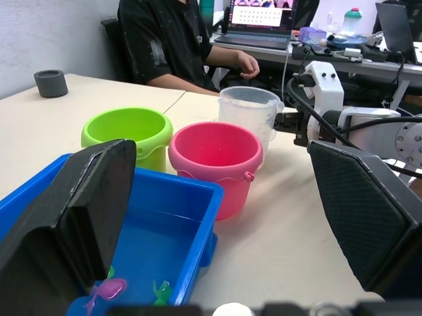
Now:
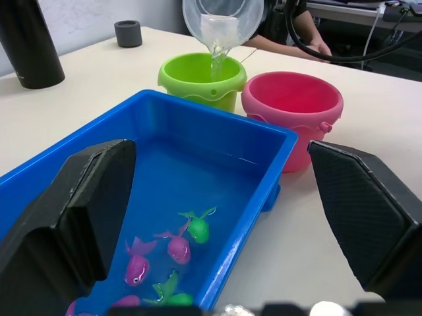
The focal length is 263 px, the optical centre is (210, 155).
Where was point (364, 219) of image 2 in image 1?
on the gripper
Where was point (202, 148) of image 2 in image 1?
[134, 208]
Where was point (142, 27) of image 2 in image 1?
[68, 75]
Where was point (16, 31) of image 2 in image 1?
out of view
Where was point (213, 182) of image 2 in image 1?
[149, 243]
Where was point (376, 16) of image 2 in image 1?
[286, 55]
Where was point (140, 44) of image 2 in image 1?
[66, 93]
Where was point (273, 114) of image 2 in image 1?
[199, 170]
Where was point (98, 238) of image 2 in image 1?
on the gripper
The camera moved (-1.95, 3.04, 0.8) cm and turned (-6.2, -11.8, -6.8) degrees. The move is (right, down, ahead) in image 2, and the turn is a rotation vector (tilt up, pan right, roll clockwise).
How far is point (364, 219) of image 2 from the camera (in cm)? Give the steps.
Same point in image 1: it moves with the camera, so can't triangulate
Depth by eye ≈ 6.8 cm
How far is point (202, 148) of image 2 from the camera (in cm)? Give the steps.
Same point in image 1: (134, 208)
Lens distortion: small
Corrected for the turn = (134, 208) rotated by (6.2, 11.8, 6.8) degrees = (187, 172)
Shift in y = 172 - 148 = 24 px
Pixels from centre = 172 - 155 = 17 px
Depth = (focal length × move down - pixels from centre × move ahead) / shift = (263 × 3.04 - 17 × 0.8) / 24 = (799.52 - 13.6) / 24 = 785.92 / 24 = 32.7 cm
